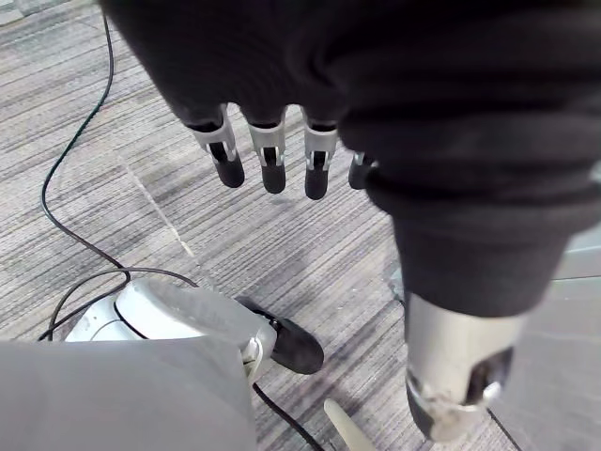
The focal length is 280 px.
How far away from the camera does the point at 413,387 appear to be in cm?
8.0

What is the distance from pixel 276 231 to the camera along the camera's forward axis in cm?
55.0

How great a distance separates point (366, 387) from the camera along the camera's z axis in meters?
0.522

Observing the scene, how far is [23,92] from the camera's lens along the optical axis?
519 millimetres

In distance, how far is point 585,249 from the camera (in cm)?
24.3

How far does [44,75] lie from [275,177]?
64.8cm

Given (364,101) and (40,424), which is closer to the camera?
(364,101)

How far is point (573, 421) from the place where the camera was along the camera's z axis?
35.3cm

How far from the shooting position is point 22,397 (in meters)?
0.080

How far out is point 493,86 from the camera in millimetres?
39

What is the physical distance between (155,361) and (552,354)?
0.393m

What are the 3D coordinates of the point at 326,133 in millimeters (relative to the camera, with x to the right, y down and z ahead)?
(8, -44, 123)

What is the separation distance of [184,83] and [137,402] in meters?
0.121

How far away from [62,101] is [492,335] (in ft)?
2.411

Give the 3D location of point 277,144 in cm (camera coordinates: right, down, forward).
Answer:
(-1.6, -4.7, 14.9)

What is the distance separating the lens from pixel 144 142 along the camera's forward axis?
0.542m

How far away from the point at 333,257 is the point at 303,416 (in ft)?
0.928

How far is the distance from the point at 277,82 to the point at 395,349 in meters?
0.578

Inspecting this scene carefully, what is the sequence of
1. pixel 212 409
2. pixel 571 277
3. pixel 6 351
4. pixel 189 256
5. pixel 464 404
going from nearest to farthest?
1. pixel 464 404
2. pixel 6 351
3. pixel 212 409
4. pixel 571 277
5. pixel 189 256

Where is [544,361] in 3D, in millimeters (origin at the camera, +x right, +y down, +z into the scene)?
(278, 149, 330)

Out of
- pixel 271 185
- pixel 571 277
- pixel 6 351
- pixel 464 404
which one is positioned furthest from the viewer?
pixel 571 277

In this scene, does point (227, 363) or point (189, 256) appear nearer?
point (227, 363)

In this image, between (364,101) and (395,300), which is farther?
(395,300)
